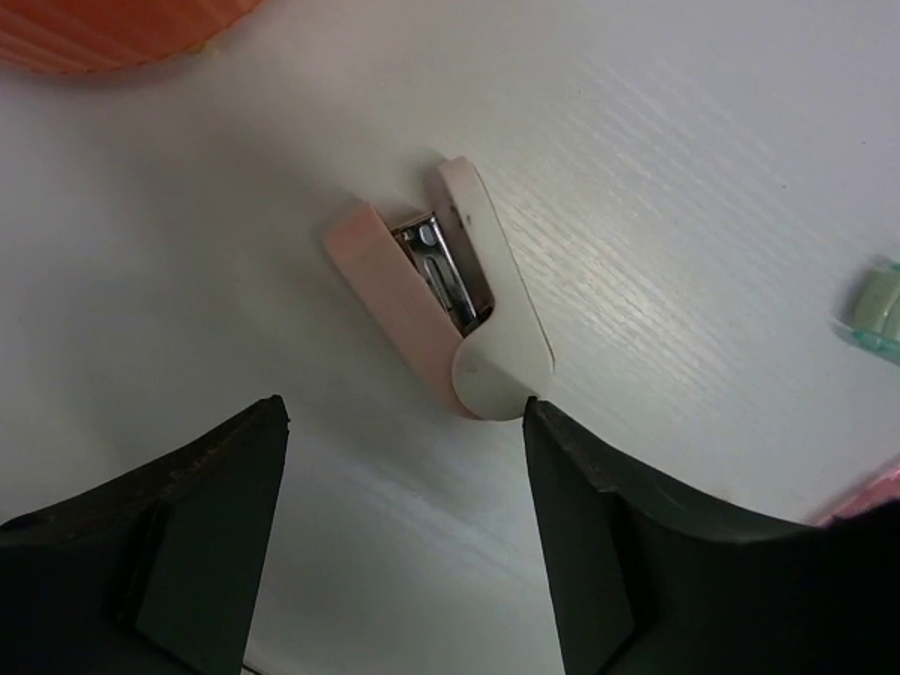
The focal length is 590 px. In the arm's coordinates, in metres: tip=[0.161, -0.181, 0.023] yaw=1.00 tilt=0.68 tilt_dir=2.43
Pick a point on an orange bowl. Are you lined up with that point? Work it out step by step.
Orange bowl: at (155, 17)
Where the gripper would land if lowered vertically: (396, 387)
Error right in the image: about -0.046 m
Error up in the image: about 0.087 m
Image right, in the arm's axes = (cos(yaw), sin(yaw)) = (cos(1.00), sin(1.00)) = (0.540, 0.841)
Image up, in the arm's axes = (-sin(yaw), cos(yaw)) = (-0.841, 0.540)
Move = error right * image right + error up * image up = -0.046 * (0.540, 0.841) + 0.087 * (-0.841, 0.540) = (-0.098, 0.008) m
Goal = tip + move = (0.161, -0.181) + (-0.098, 0.008) = (0.063, -0.173) m
Length of the move = sqrt((-0.098)^2 + 0.008^2) = 0.098 m
Lined up (within 0.02 m)? 0.098 >= 0.02, so no
